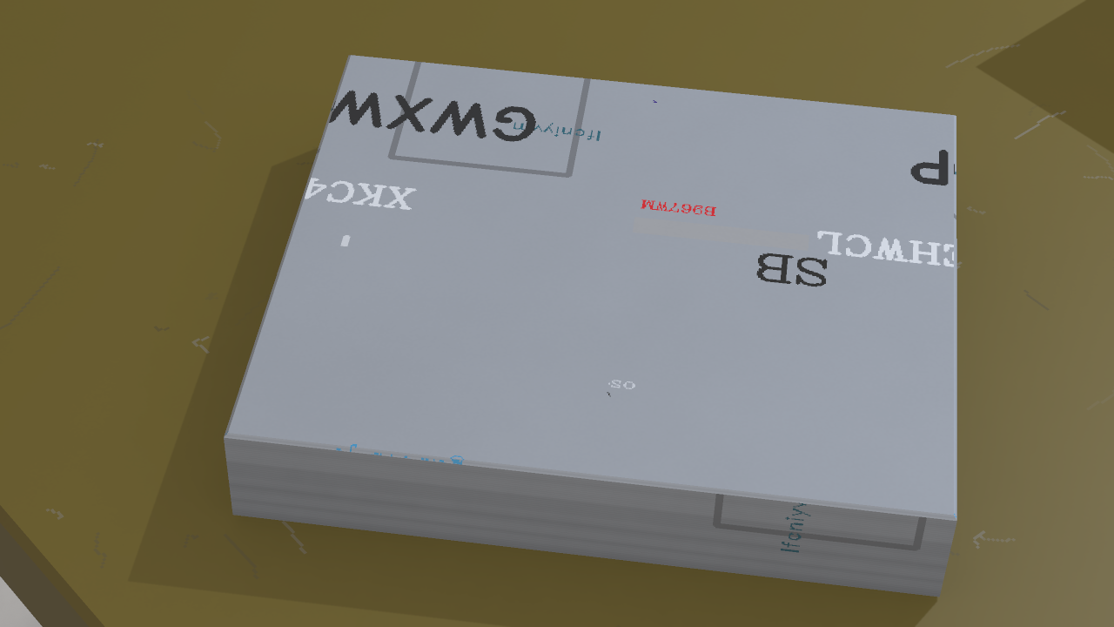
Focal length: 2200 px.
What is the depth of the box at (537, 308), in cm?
49.8
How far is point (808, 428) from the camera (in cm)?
47.4
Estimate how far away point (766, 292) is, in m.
0.504
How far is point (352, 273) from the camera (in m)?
0.505
